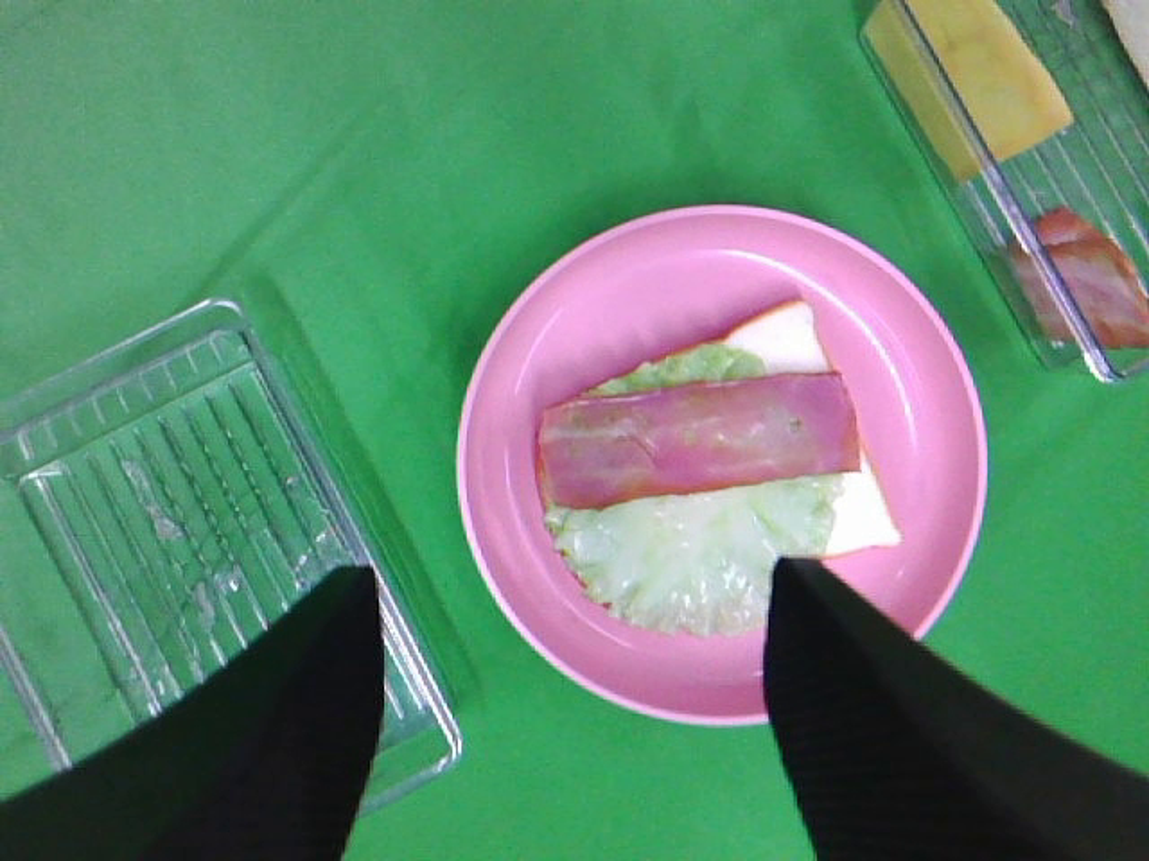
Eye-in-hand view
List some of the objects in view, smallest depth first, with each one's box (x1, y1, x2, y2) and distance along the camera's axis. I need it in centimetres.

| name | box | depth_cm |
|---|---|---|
| yellow cheese block | [865, 0, 1074, 181] | 31.6 |
| ham slice | [1011, 206, 1149, 348] | 32.2 |
| ham slice | [539, 373, 860, 508] | 34.9 |
| white bread slice | [724, 300, 901, 556] | 35.8 |
| pink plate | [458, 206, 987, 725] | 36.9 |
| clear plastic container | [0, 300, 461, 811] | 37.4 |
| clear plastic container | [862, 0, 1149, 382] | 38.7 |

